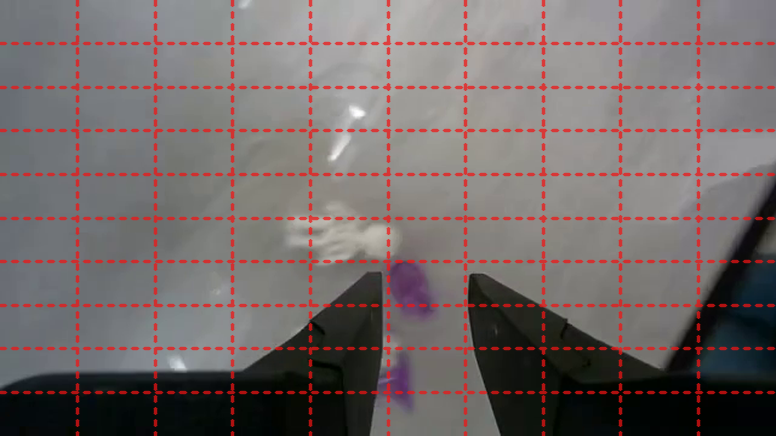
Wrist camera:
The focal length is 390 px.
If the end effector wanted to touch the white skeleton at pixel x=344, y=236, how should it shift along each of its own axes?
It's 2.5 cm left, 0.8 cm up and 2.0 cm forward.
